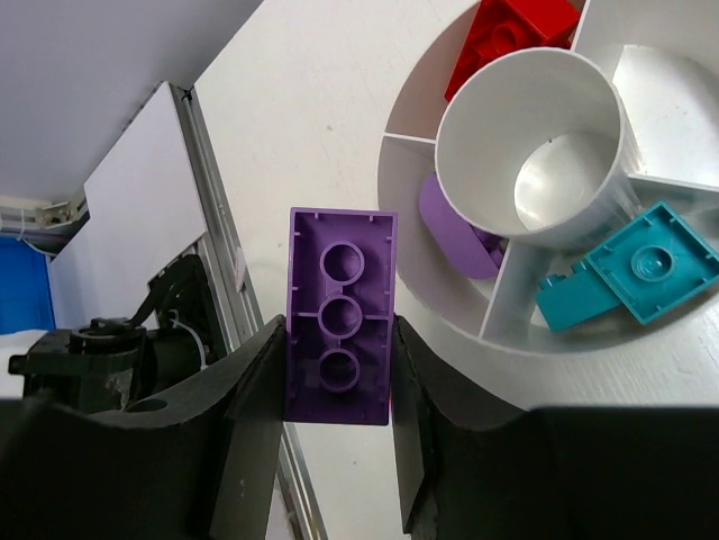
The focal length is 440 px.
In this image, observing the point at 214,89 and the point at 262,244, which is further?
the point at 214,89

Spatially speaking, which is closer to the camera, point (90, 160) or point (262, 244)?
point (262, 244)

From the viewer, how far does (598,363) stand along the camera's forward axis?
0.235 meters

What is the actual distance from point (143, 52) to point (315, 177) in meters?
0.256

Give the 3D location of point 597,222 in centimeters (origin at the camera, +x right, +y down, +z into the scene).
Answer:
(8.2, -1.9, 15.1)

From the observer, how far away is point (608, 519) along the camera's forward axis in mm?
29

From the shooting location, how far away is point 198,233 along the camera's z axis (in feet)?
1.457

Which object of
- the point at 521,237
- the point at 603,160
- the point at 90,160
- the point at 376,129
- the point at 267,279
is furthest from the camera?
the point at 90,160

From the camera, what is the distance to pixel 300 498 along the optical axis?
364 millimetres

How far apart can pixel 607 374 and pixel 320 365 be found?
0.579 ft

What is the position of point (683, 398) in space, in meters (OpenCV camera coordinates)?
(0.159, 0.060, 0.213)

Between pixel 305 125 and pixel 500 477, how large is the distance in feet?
1.178

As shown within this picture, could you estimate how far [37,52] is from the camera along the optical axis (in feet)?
1.352

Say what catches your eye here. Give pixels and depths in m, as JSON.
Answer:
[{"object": "purple brick", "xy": [340, 304], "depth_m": 0.137}]

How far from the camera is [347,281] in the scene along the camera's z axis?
0.442ft

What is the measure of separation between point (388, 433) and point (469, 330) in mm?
162

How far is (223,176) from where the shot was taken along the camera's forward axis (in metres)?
0.432

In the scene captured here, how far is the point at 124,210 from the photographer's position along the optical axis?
1.759 ft
